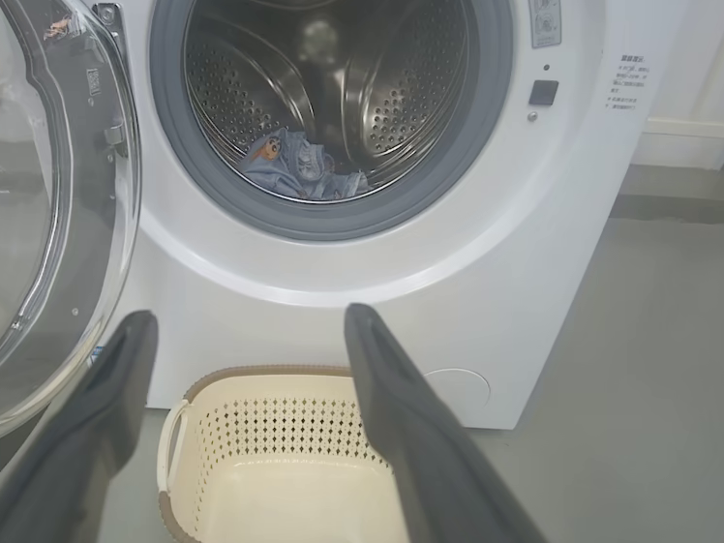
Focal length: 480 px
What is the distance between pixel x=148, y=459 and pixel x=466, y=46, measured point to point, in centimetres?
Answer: Around 58.1 cm.
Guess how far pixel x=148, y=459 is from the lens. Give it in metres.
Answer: Maybe 0.567 m.
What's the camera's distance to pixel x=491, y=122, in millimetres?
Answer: The camera is 455 mm from pixel x=491, y=122.
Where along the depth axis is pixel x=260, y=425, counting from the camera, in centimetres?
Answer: The camera is 57.3 cm from pixel x=260, y=425.
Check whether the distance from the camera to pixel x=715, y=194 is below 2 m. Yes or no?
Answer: Yes.
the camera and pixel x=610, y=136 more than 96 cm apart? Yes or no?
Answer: No.
